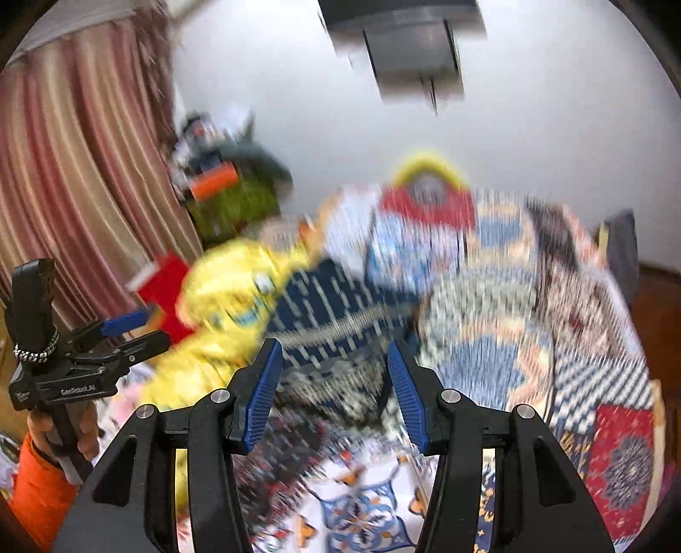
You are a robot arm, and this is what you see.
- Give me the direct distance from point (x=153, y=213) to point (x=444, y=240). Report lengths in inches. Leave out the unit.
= 66.0
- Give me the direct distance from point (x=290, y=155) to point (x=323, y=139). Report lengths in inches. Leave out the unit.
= 10.2
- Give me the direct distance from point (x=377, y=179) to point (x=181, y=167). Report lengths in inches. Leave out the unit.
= 50.6
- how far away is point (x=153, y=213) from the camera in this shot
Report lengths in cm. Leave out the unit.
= 137.5
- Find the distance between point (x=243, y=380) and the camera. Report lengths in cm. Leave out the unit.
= 8.6
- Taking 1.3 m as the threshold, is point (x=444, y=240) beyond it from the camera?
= No.
